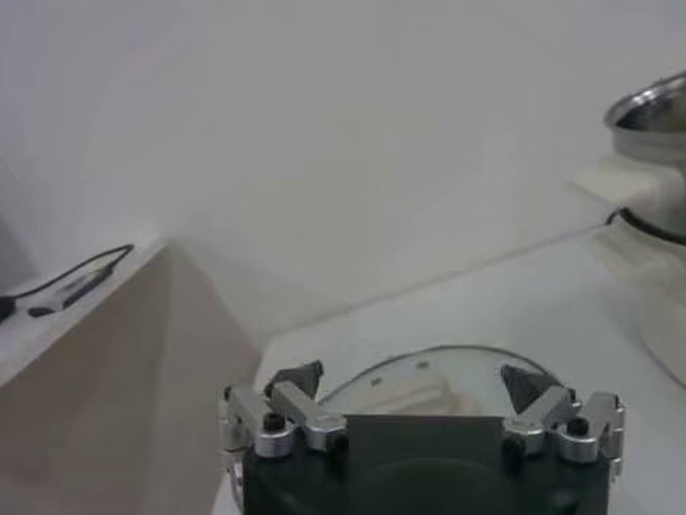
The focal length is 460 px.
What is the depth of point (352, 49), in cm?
58.3
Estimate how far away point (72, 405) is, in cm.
74.5
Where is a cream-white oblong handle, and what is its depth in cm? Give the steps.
Pixel: (634, 185)
Endpoints: (580, 173), (684, 196)
Apparent span = sqrt((684 - 580)^2 + (196 - 173)^2) = 107 px
Actual span ≈ 7.4 cm
Distance from the camera = focal length * actual span / apparent span = 460 * 7.4 / 107 = 31.8 cm
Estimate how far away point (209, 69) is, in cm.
58.2
